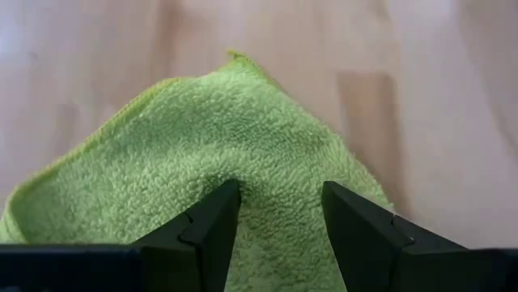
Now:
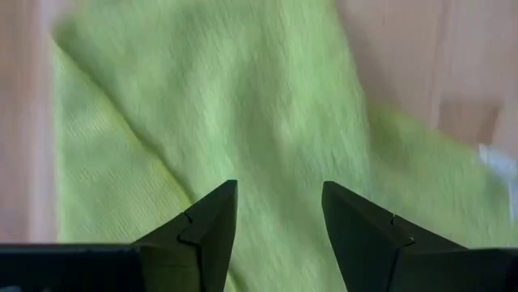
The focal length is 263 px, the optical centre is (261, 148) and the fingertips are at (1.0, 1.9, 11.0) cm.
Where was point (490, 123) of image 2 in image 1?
[388, 90]
